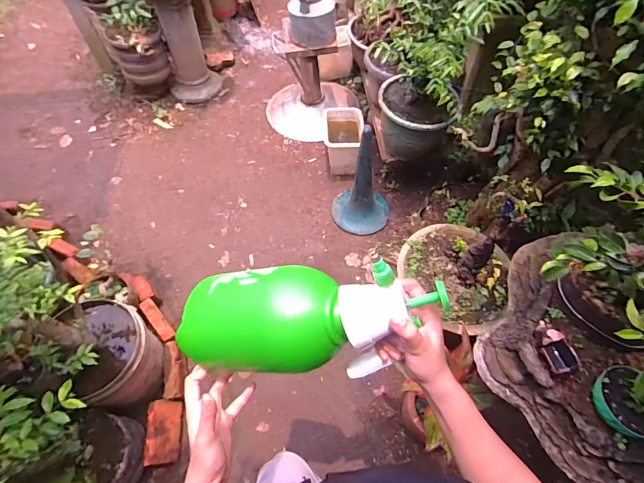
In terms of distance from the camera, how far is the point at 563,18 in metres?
0.983

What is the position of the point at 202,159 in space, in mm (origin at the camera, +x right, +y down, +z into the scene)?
(-668, -461, 2156)

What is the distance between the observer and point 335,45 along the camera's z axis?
1840 mm

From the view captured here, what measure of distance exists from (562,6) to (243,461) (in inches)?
67.77

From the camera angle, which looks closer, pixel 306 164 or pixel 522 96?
pixel 522 96

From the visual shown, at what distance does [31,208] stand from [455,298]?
147.8 centimetres

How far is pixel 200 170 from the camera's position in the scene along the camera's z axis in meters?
2.112

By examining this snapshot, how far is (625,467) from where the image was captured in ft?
2.413

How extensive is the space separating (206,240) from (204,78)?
1218 mm

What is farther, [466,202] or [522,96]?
[466,202]

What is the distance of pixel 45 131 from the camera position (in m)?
2.241

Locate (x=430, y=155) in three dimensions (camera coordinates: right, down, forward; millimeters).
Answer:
(539, -426, 1820)

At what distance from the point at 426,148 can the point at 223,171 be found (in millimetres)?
1103

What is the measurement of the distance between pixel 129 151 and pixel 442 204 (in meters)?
1.747

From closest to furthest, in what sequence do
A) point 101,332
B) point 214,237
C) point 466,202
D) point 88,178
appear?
1. point 101,332
2. point 466,202
3. point 214,237
4. point 88,178

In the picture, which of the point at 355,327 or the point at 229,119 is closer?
the point at 355,327

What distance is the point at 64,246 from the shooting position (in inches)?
64.27

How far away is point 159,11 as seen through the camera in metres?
2.076

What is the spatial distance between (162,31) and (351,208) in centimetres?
148.4

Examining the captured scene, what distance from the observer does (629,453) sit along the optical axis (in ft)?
2.389

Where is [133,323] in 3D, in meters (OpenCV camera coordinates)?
(-0.598, 0.262, 1.231)

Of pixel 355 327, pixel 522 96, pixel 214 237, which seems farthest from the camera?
pixel 214 237

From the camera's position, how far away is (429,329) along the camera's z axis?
41.1cm
